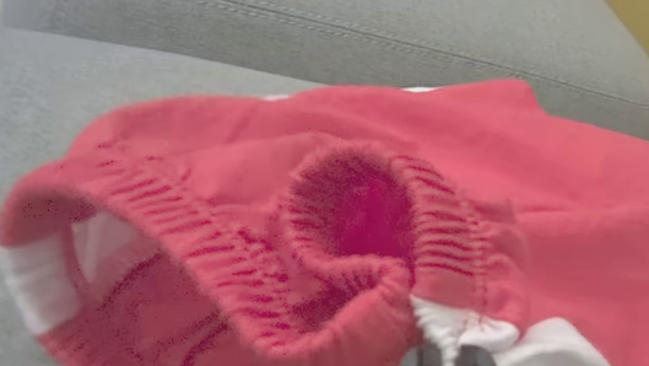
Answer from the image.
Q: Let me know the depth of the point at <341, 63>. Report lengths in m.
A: 0.459 m.
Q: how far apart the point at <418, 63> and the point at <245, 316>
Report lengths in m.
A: 0.395 m.
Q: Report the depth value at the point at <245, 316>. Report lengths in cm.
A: 10.3 cm.
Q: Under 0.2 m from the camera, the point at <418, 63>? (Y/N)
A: N.
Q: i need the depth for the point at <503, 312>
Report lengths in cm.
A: 10.5 cm.
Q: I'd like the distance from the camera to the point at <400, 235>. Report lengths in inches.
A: 4.6 in.
